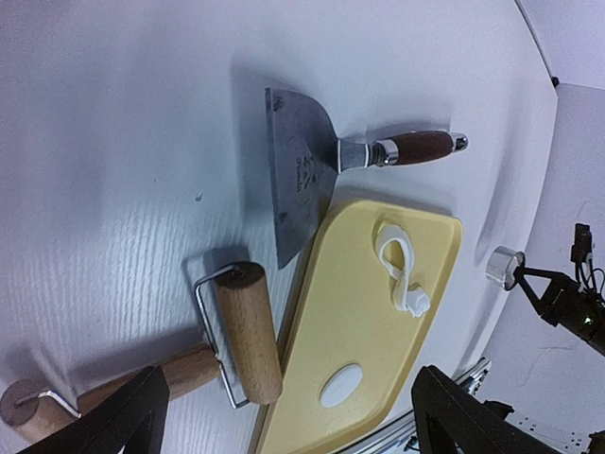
What's the distance from my viewpoint to the point at (498,183)? Tell me briefly.
The point at (498,183) sits about 40.8 cm away.
How far into the scene is the point at (128,228), counting from the camera? Tell me briefly.
Somewhere near 14.9 cm.
What distance is there between the point at (141,304) and the point at (498,183)? Tell me briefly.
roughly 46.9 cm
Which one's nearer, the point at (427,291) or the point at (141,304)? Tell me briefly.
The point at (141,304) is in front.
Tell me the distance between the camera and the point at (145,159). Tell me briefly.
Approximately 14.5 cm.
